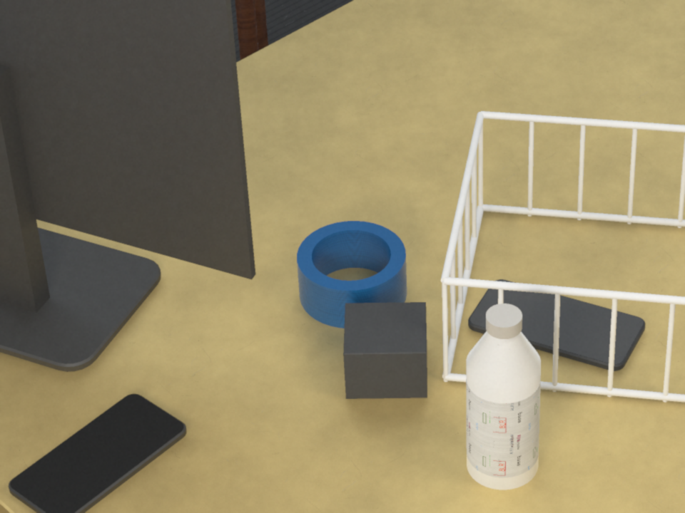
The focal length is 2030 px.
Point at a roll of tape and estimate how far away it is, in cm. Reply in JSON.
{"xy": [347, 254], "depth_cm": 199.0}
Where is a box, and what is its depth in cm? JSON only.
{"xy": [385, 350], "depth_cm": 182.2}
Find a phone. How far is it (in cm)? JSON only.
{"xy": [575, 326], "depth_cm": 190.9}
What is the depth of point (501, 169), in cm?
211.4
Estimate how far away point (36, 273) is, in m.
1.935
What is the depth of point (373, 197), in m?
2.087
